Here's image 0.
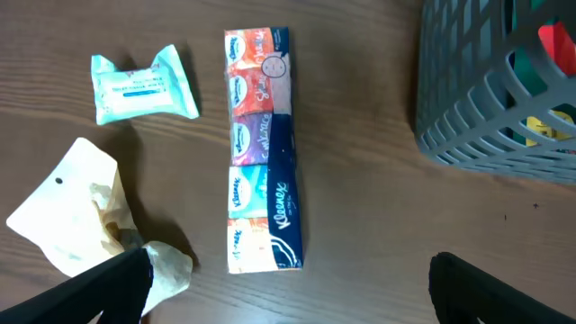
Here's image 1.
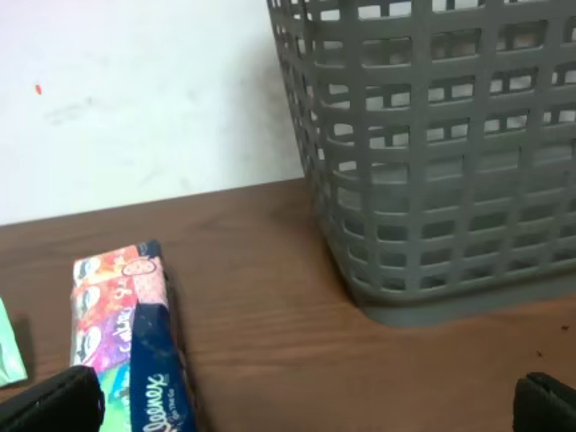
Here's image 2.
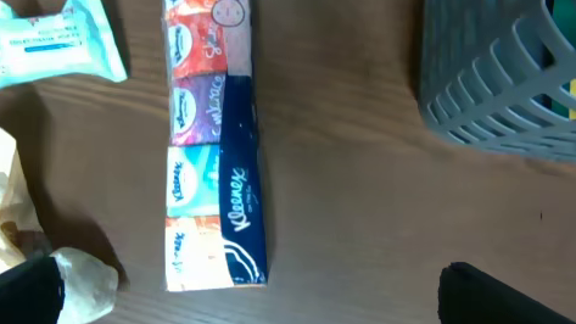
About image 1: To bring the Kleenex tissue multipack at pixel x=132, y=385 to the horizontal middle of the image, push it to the right.
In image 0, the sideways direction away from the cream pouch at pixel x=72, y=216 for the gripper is right.
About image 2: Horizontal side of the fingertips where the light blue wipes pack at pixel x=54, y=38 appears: left
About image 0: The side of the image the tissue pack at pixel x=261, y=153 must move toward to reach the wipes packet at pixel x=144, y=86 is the left.
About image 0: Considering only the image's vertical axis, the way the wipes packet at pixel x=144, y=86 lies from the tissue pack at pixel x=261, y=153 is up.
